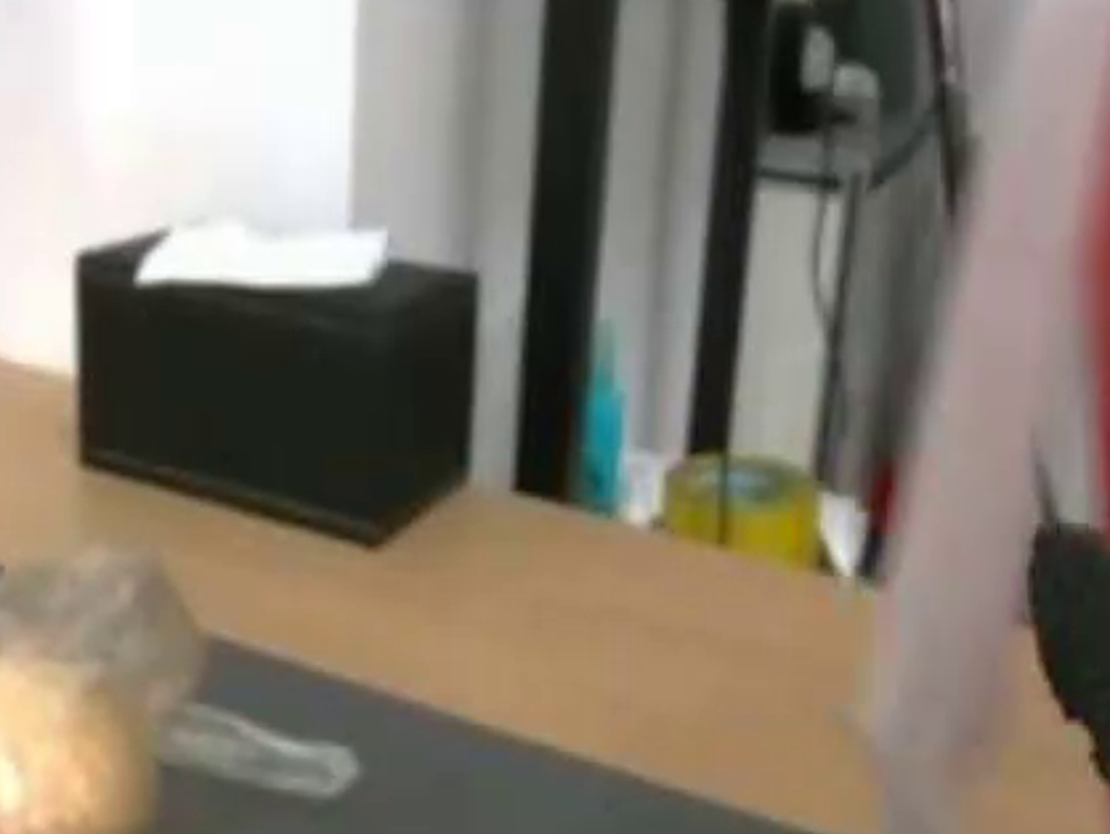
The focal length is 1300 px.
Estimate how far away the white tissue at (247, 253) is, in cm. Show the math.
Actual span: about 13.1 cm
Edge pixels: (150, 251), (384, 256)
Span in the image = sqrt((384 - 150)^2 + (256 - 251)^2) = 234 px
Distance from the camera = focal length * actual span / span in the image = 1300 * 13.1 / 234 = 72.8 cm
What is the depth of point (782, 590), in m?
0.672
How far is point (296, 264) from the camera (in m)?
0.703
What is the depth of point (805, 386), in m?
1.819
